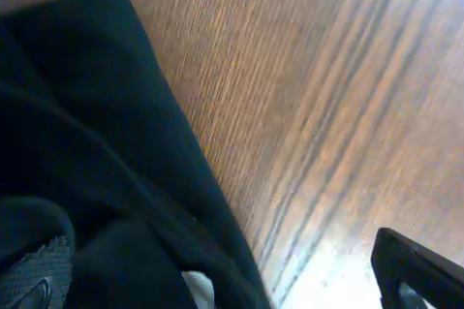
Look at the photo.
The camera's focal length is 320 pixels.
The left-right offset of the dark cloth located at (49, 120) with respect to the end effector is 81 millimetres left.
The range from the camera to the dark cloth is 147 millimetres.
